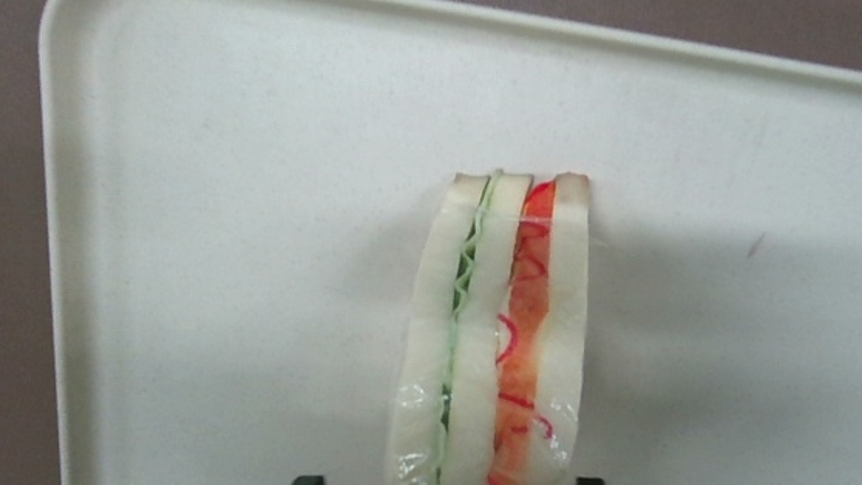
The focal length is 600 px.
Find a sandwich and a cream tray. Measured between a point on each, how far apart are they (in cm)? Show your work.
Sandwich: pixel (495, 423), depth ≈ 15.0 cm
Cream tray: pixel (232, 161), depth ≈ 20.4 cm
Offset in the image plane ≈ 12.0 cm
Depth offset = 20.4 - 15.0 = 5.4 cm
Straight-line distance = sqrt(offset in the image plane^2 + depth offset^2) = sqrt(12.0^2 + 5.4^2) = 13.2 cm
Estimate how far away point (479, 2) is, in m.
0.189
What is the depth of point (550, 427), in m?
0.149
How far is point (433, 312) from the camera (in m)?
0.159
